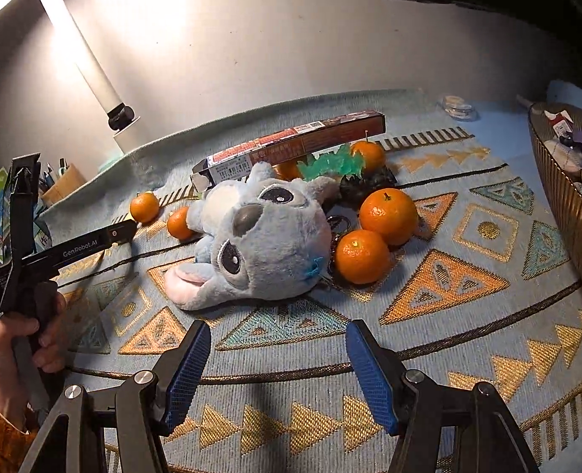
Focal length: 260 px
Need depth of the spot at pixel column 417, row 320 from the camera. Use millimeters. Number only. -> 123
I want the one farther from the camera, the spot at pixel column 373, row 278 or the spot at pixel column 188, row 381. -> spot at pixel column 373, row 278
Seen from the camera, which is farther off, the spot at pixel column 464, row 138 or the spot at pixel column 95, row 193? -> spot at pixel column 95, row 193
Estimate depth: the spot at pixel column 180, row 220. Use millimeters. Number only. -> 223
